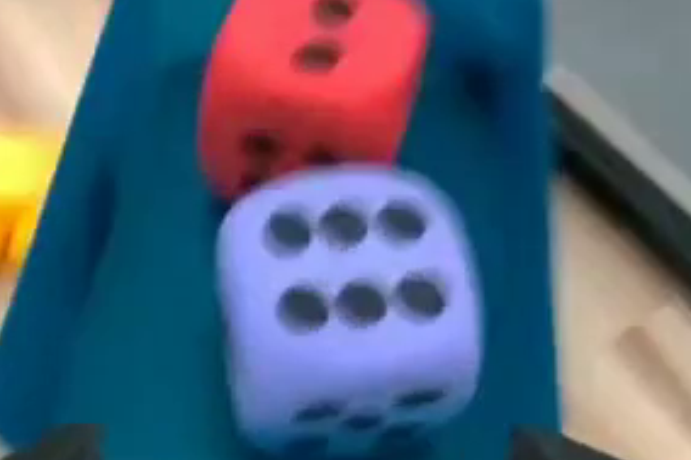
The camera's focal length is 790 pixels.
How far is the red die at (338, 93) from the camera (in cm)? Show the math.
Physical size: about 7.9 cm
Edges: (211, 62), (409, 111)
Size in the image = sqrt((409 - 211)^2 + (111 - 62)^2) = 204 px
Depth = focal length * physical size / size in the image = 790 * 7.9 / 204 = 30.6 cm
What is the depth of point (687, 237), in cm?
34.8
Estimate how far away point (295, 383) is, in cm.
24.5
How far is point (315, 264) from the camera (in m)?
0.258
